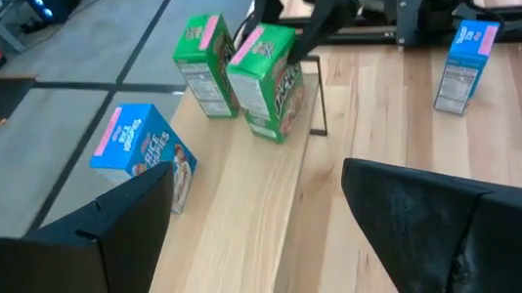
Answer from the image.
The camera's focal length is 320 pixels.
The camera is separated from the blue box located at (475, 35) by 417 mm.
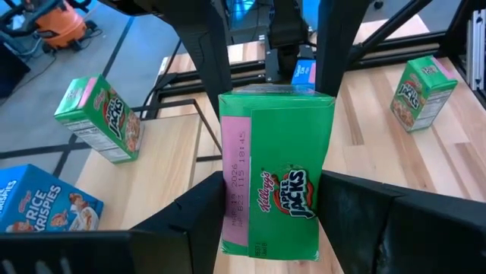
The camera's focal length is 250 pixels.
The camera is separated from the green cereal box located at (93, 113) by 317 mm.
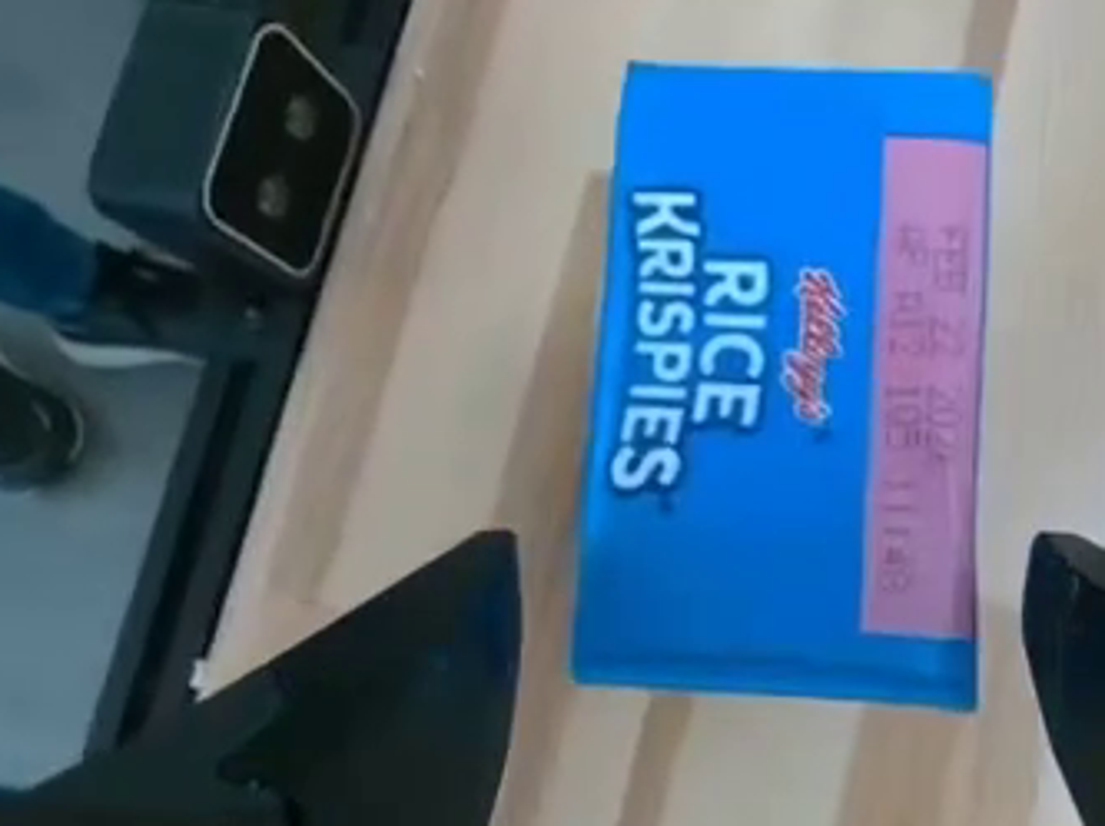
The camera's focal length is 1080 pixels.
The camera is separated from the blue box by 118 mm.
